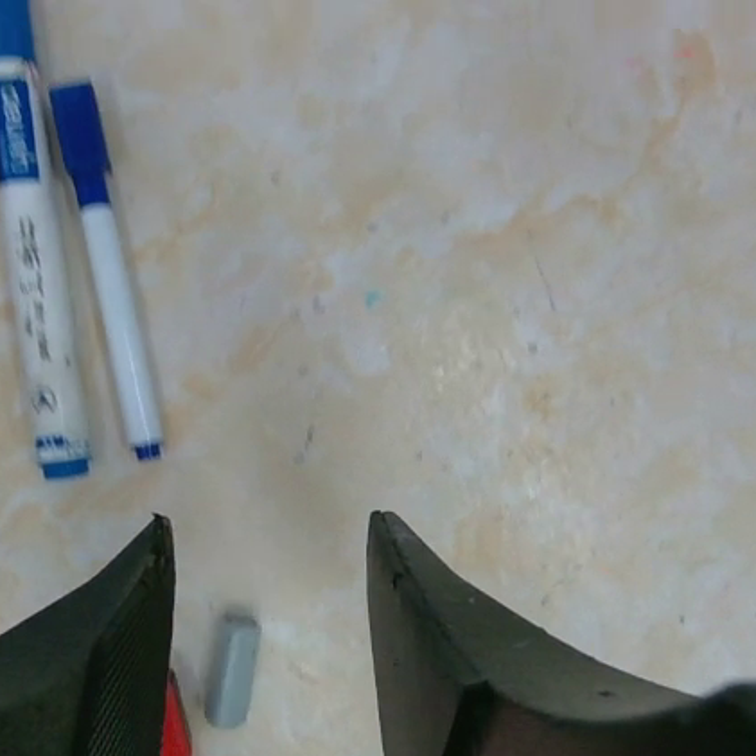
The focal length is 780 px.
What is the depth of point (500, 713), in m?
0.06
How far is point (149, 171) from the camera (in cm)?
22.3
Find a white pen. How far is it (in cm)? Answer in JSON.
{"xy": [76, 108], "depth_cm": 20.8}
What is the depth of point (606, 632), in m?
0.24
